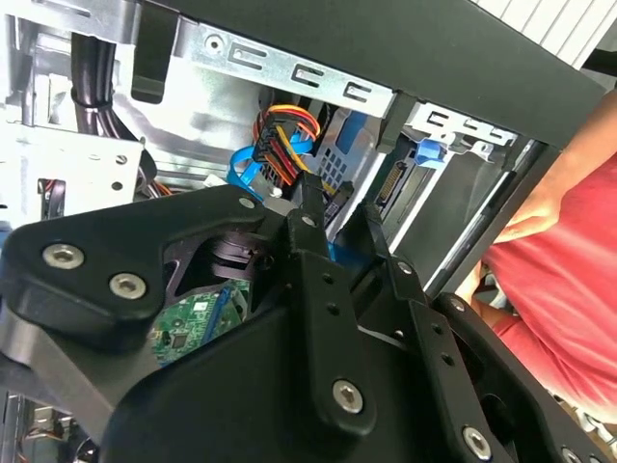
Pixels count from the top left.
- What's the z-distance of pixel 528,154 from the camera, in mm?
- Roughly 215 millimetres from the viewpoint.
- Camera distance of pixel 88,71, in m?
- Maybe 0.123 metres.
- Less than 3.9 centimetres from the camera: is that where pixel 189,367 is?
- no
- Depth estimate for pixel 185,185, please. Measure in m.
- Roughly 0.325 metres.
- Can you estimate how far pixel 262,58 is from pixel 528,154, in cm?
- approx 17.0 centimetres
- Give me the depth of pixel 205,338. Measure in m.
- Roughly 0.426 metres.
